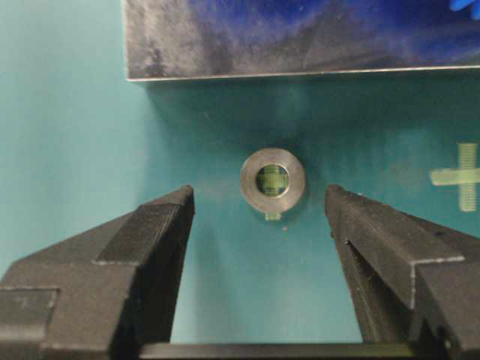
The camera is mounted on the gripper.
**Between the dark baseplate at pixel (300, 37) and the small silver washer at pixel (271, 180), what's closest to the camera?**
The dark baseplate

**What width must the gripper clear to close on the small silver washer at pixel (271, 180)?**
2.3 centimetres

